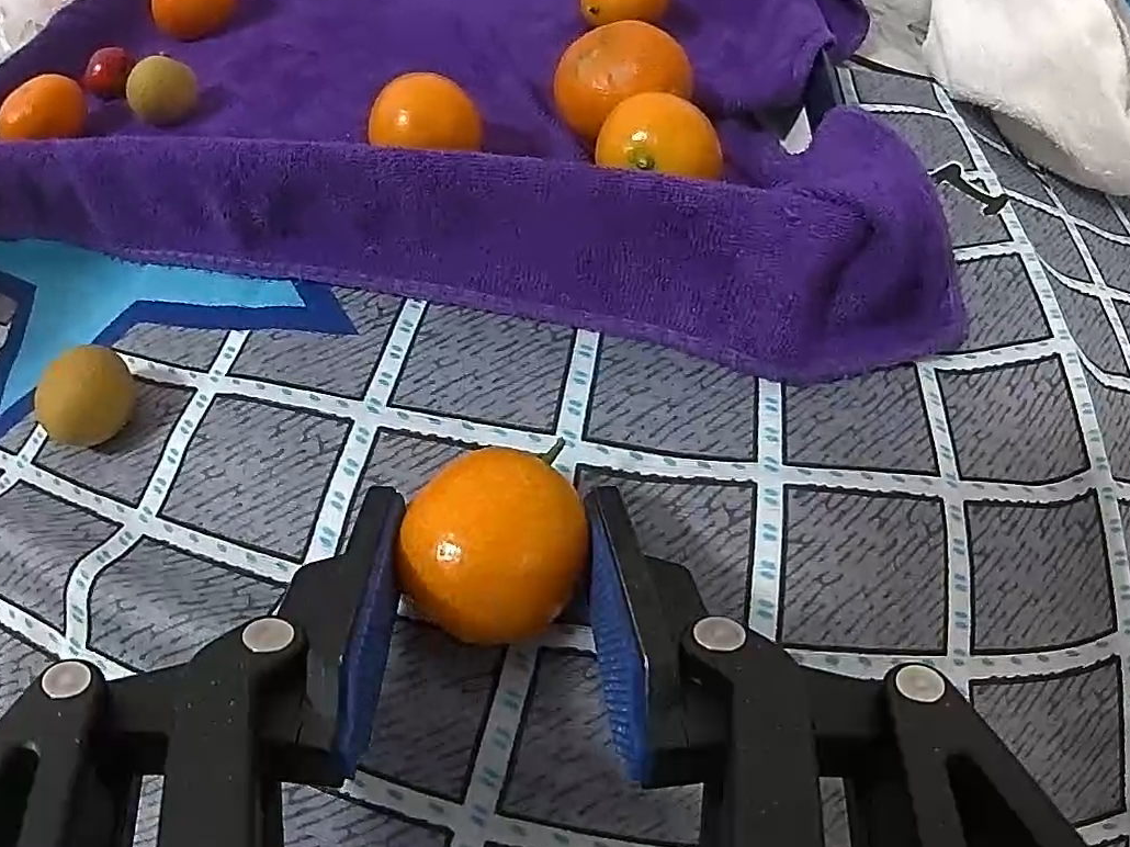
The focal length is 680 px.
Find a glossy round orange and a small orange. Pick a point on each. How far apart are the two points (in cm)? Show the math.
Glossy round orange: pixel (49, 105), depth ≈ 20.8 cm
Small orange: pixel (421, 111), depth ≈ 16.9 cm
Gap in the image plane ≈ 15.4 cm
Depth gap = 20.8 − 16.9 = 3.9 cm
Distance = √(gap in the image plane² + depth gap²) = √(15.4² + 3.9²) = 15.9 cm
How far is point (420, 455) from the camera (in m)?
0.136
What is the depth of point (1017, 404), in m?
0.126
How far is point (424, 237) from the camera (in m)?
0.153
